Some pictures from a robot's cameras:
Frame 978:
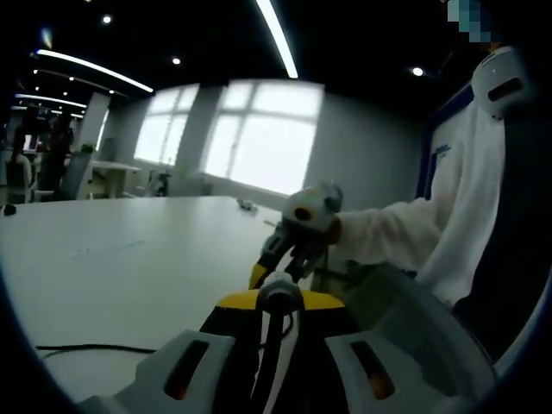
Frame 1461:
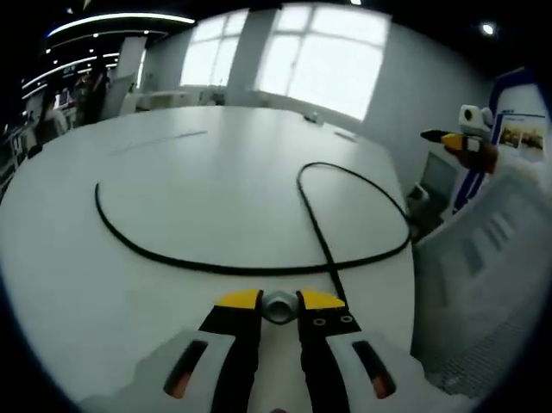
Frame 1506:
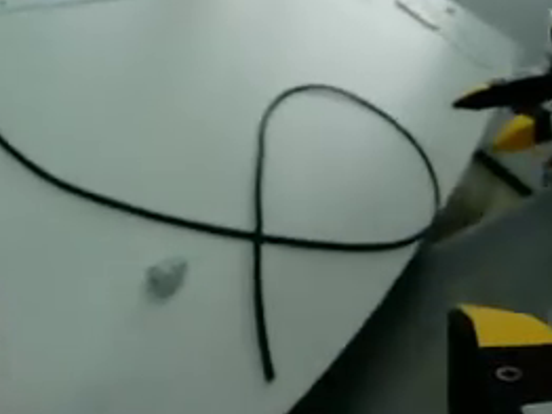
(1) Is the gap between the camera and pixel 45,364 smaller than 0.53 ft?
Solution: Nope.
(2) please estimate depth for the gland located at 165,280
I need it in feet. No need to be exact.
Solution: Close to 1 ft.
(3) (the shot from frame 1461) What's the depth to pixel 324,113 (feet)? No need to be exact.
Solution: Around 7 ft.
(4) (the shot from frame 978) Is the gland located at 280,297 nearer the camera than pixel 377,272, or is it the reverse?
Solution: The gland located at 280,297 is closer.
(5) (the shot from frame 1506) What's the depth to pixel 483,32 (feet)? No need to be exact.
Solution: Estimated at 5 ft.
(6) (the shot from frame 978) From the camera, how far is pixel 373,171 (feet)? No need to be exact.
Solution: Maybe 7 ft.
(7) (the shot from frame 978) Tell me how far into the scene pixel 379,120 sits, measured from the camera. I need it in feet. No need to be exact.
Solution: It's about 7 ft away.
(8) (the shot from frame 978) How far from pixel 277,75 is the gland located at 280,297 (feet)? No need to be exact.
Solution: Estimated: 10 ft.
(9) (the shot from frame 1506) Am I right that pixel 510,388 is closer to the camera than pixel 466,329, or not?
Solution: Yep.
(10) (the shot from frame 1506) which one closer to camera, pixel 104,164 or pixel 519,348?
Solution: I'd say pixel 519,348.
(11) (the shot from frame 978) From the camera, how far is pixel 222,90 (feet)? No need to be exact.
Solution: About 9 ft from the camera.
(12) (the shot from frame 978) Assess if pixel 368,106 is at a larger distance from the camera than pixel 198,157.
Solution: Nope.
